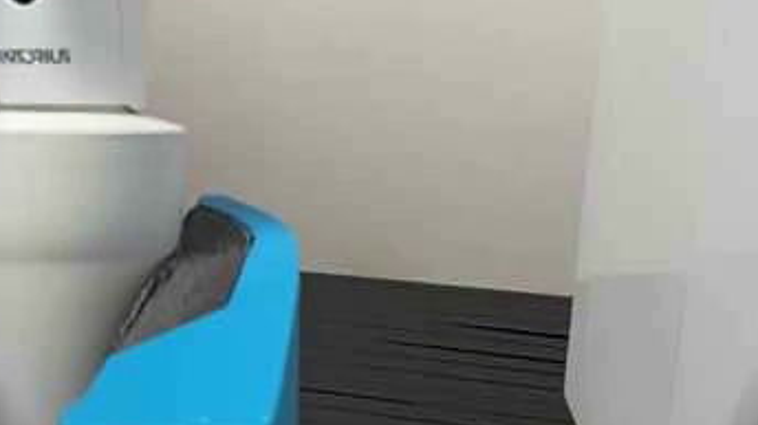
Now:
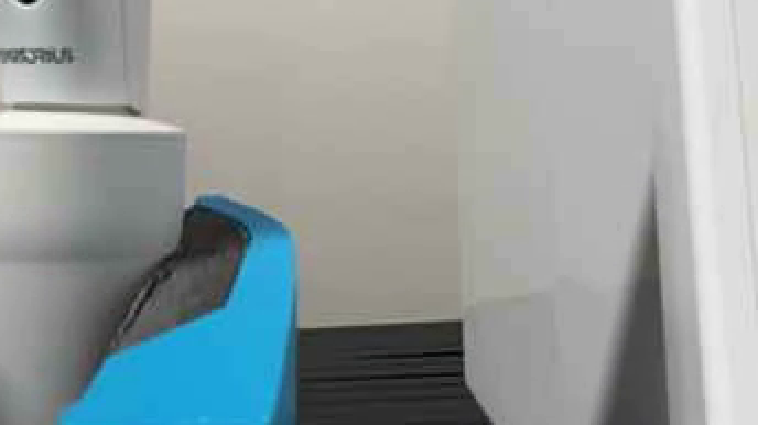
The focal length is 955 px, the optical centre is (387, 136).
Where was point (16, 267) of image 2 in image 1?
moved
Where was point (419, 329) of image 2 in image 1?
[523, 301]
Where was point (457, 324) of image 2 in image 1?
[565, 301]
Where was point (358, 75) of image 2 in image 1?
[488, 15]
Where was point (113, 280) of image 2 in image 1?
moved
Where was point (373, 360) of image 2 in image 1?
[467, 329]
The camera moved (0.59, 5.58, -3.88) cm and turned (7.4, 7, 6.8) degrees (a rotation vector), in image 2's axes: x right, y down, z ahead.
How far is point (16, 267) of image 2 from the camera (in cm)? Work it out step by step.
In image 1: it moved, so can't triangulate
Depth ≈ 10.7 cm
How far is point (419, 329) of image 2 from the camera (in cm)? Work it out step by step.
In image 1: (523, 301)
Lens distortion: small
Corrected for the turn = (523, 301) rotated by (-7.4, -7, -6.8) degrees = (434, 418)
Disparity in y = 418 − 329 = 89 px
Pixels from centre = 418 − 136 = 282 px
Depth = (focal length × move down − pixels from centre × move ahead) ÷ disparity = (955 × 5.58 − 282 × (-3.88)) ÷ 89 = (5328.9 − (-1094.16)) ÷ 89 = 6423.06 ÷ 89 = 72.2 cm
